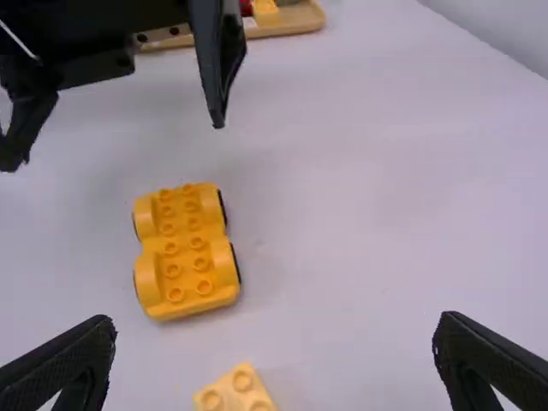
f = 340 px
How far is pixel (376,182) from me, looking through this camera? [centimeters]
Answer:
Estimated at 27.4 cm.
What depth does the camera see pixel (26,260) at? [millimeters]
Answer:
Approximately 229 mm.
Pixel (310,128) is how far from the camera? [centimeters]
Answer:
Roughly 32.3 cm from the viewpoint.
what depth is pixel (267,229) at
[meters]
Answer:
Maybe 0.244 m.
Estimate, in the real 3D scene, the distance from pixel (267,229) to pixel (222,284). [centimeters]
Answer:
Roughly 6.6 cm in a straight line.
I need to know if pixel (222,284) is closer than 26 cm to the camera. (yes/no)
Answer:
yes
